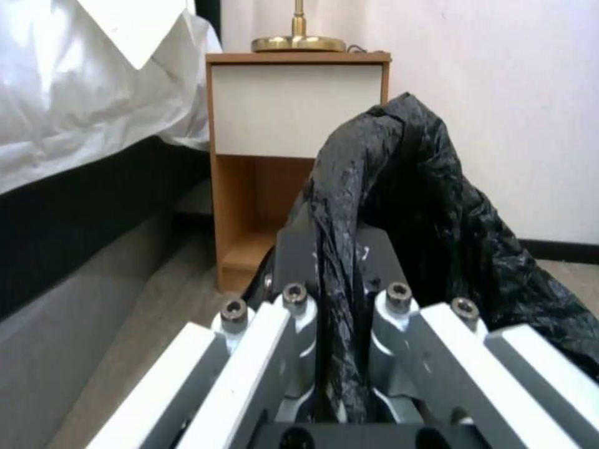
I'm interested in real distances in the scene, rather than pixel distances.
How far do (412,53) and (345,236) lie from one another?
0.892 metres

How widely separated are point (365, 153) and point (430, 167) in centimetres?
6.5

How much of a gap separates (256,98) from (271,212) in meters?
0.415

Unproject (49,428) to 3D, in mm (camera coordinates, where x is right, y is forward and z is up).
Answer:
(-364, 445, -226)

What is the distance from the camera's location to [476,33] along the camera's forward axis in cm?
81.8

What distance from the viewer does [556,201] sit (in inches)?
34.69

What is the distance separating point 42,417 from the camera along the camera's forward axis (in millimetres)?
431

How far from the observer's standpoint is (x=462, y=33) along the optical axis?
2.706 ft

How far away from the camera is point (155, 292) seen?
2.549ft

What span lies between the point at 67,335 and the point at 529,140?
1138 mm

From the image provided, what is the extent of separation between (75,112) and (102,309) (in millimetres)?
316

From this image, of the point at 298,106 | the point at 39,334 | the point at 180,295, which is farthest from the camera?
the point at 180,295

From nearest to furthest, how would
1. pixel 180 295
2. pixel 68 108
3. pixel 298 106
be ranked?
pixel 68 108
pixel 298 106
pixel 180 295

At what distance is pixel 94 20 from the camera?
1.251 feet

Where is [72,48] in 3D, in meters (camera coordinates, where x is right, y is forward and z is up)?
(-0.270, 0.362, 0.158)

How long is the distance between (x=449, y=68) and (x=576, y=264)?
60.1 centimetres

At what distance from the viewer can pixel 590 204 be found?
0.865 metres

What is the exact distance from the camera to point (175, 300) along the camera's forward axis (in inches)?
29.72

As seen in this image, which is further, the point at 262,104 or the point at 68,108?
the point at 262,104

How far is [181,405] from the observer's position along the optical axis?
6.6 centimetres

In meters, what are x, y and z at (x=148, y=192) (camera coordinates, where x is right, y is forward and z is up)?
(-0.308, 0.631, 0.049)

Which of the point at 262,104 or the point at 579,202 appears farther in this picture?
the point at 579,202

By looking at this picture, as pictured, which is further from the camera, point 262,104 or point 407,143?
point 262,104
